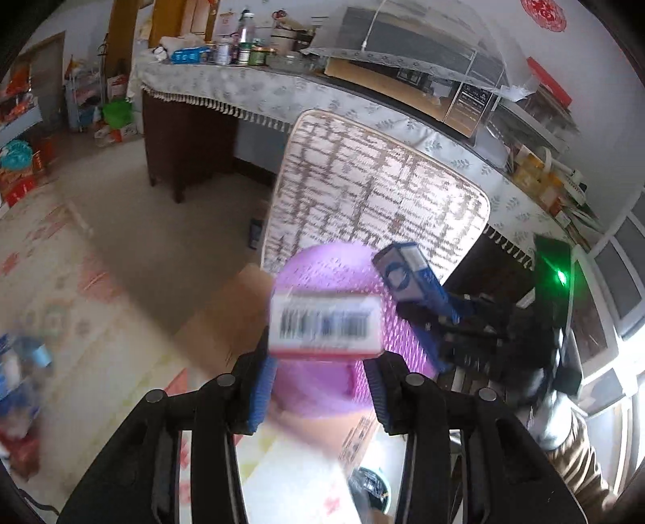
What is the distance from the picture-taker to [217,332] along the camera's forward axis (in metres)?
0.450

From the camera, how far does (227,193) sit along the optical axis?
1.530m

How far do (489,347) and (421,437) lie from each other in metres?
0.122

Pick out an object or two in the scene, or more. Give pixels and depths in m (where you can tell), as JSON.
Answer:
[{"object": "long red box", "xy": [324, 324]}, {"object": "purple perforated basket", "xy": [322, 267]}, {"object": "cardboard box", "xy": [226, 322], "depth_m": 0.469}, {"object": "cloth-covered counter", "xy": [250, 93], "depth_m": 0.700}]

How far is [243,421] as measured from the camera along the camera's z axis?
0.062 m

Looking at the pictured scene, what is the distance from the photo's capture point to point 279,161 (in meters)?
1.521

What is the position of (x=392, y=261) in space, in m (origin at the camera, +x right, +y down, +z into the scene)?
(0.065, -0.006, 0.220)

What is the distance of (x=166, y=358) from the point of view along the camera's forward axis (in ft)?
0.630

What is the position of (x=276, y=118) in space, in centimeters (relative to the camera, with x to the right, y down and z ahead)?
(-15.5, -51.5, 73.3)

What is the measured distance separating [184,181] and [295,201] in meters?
1.248

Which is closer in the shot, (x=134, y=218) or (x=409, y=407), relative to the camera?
(x=409, y=407)

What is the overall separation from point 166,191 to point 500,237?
6.105ft

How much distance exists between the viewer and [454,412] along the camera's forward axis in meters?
0.061

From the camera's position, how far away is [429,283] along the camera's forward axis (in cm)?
21.3

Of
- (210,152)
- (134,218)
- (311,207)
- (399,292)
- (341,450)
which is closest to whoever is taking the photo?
(399,292)

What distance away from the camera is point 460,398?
0.066 meters

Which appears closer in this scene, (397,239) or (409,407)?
(409,407)

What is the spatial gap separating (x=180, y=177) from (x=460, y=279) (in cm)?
158.4
